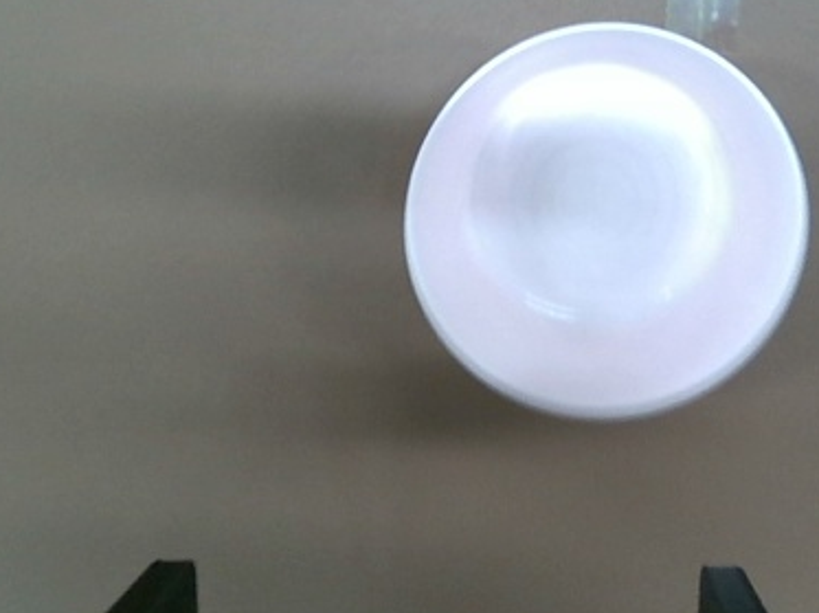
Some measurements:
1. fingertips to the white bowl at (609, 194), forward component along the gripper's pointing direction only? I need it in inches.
5.3 in ahead.
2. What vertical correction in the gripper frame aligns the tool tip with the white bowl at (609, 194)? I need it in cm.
The up/down move of the end effector in its own frame that lines it up with the white bowl at (609, 194) is 7.3 cm up.
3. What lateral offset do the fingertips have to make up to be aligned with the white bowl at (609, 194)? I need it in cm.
For the white bowl at (609, 194): 4.6 cm to the right.
